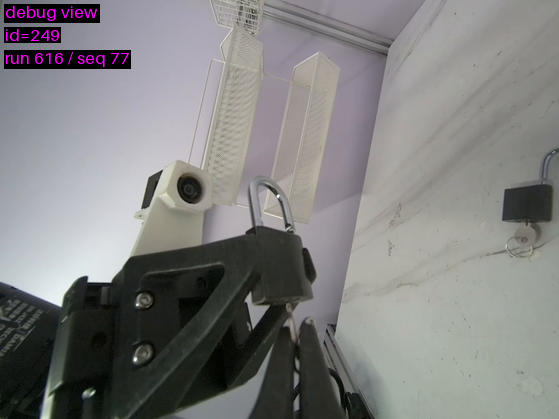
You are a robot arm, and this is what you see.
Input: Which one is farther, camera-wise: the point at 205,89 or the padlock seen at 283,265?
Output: The point at 205,89.
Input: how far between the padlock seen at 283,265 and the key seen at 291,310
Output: 25 millimetres.
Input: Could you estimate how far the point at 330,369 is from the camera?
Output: 435 millimetres.
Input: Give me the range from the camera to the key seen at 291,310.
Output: 108 millimetres.
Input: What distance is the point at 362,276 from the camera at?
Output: 491 millimetres.
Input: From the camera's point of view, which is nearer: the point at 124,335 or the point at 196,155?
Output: The point at 124,335.
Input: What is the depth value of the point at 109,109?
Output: 586 millimetres.
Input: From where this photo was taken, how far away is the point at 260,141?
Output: 601 millimetres.
